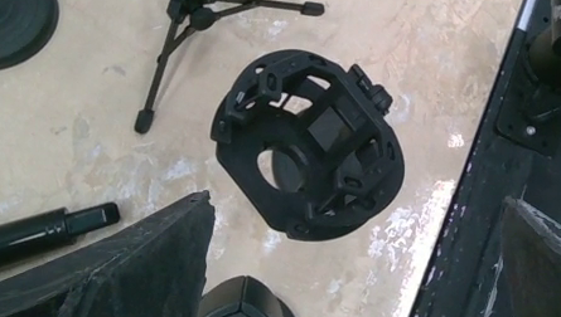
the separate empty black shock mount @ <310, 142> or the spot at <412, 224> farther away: spot at <412, 224>
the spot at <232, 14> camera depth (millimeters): 544
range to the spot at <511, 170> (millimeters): 514
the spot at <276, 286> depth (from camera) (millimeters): 485
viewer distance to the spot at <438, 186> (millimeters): 513
